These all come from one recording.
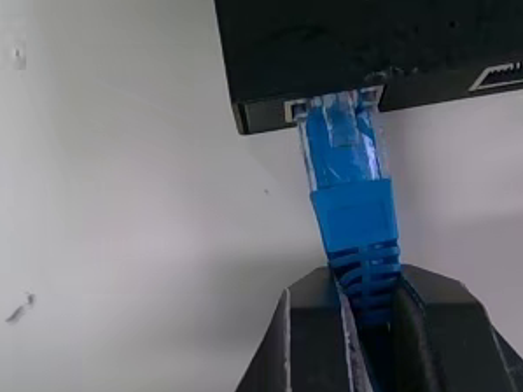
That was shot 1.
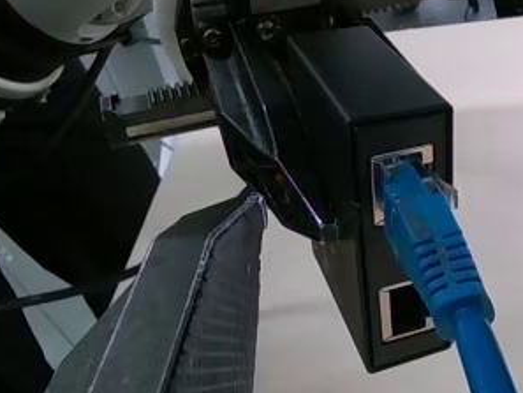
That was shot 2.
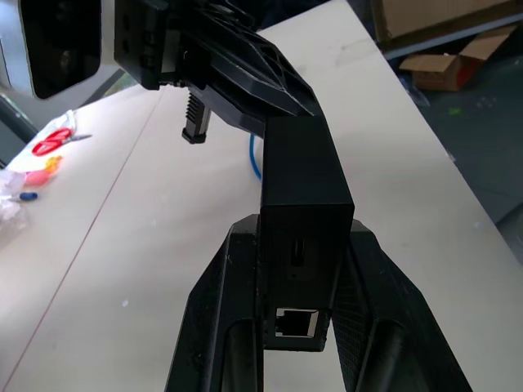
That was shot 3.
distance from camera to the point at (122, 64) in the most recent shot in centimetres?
13.7 cm or so.
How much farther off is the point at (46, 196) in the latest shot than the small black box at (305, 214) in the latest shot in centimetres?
Close to 40.2 cm.
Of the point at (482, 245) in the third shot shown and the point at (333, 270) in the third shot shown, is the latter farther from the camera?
Nope
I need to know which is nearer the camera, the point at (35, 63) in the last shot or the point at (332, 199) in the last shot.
Looks like the point at (332, 199) in the last shot.
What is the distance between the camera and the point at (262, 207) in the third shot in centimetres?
I'd estimate 7.0 cm.
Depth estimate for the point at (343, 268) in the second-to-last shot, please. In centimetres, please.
Around 13.7 cm.
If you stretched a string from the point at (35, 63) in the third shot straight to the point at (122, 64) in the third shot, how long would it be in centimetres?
roughly 3.4 cm
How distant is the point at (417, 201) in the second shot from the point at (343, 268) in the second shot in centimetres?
About 3.2 cm apart.
